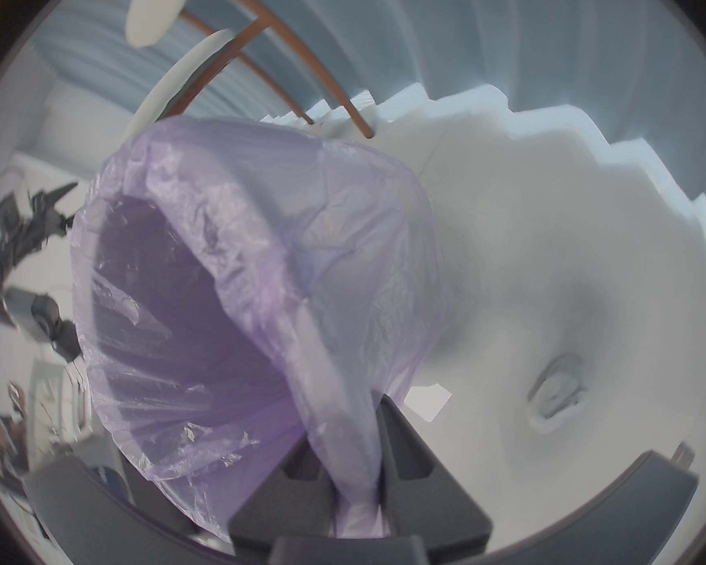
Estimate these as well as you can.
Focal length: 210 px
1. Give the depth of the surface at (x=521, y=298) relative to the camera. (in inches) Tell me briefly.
About 10.8 inches.
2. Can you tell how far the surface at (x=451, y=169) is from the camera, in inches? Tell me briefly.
That's 15.2 inches.
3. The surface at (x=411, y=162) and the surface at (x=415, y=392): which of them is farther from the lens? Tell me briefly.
Looks like the surface at (x=411, y=162).
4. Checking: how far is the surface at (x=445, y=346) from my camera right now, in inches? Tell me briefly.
Roughly 12.6 inches.
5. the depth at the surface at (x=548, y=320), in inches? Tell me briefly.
It's about 9.6 inches away.
